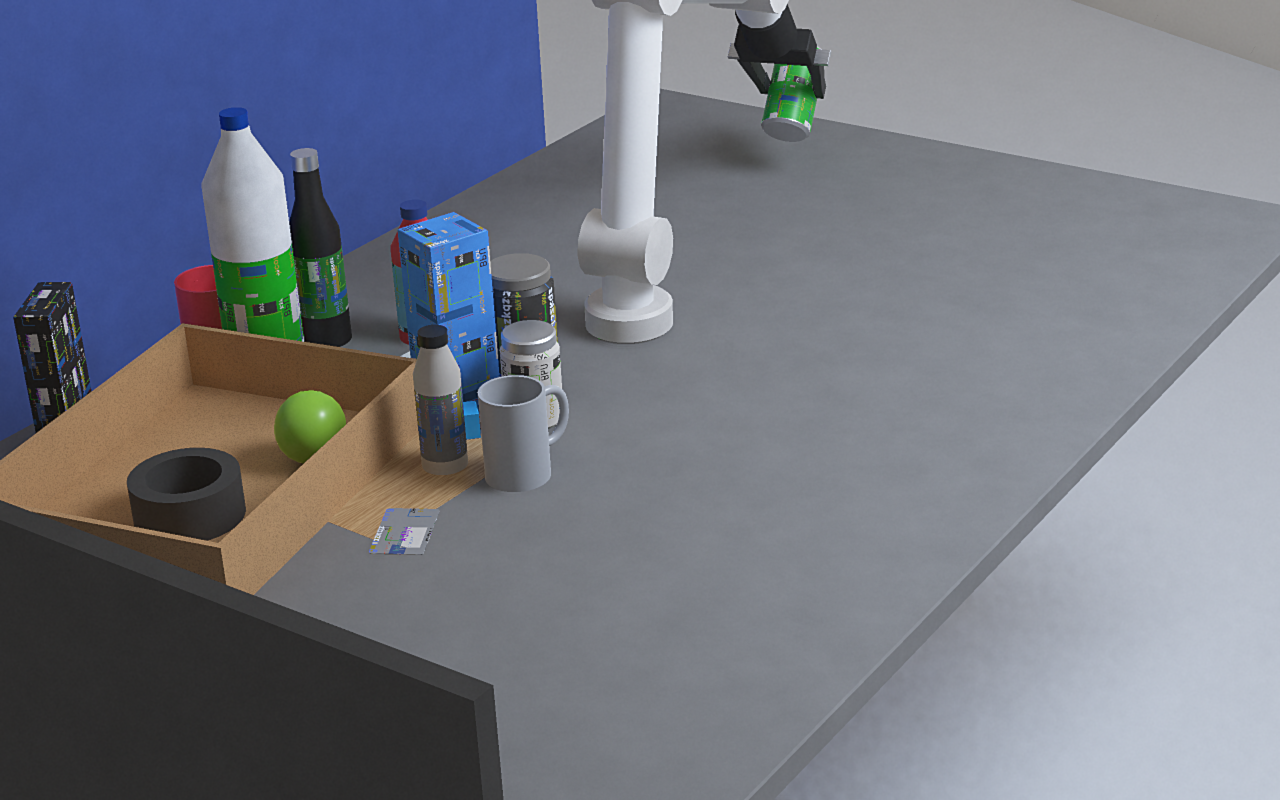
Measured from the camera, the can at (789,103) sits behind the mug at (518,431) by 0.7 m.
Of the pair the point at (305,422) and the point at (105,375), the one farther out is the point at (105,375).
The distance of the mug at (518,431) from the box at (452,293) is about 0.2 m.
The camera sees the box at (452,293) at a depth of 2.3 m.
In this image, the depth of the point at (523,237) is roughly 2.8 m.
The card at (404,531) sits 2.1 m from the camera.
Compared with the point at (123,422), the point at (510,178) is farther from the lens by 0.6 m.
